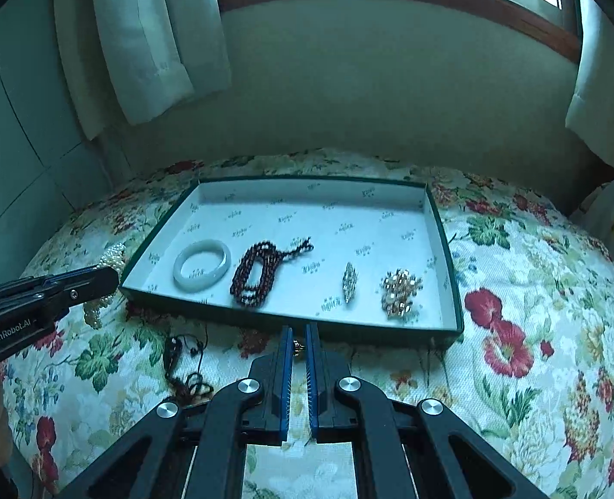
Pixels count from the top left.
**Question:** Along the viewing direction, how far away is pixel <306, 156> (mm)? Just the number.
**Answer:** 475

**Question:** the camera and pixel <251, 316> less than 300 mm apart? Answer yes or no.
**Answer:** Yes.

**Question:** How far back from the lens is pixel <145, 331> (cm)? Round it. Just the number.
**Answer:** 22

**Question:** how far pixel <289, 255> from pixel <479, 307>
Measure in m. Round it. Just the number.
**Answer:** 0.20

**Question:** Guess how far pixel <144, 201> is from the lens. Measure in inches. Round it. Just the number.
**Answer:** 17

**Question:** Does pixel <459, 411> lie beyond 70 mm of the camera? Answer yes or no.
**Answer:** Yes.

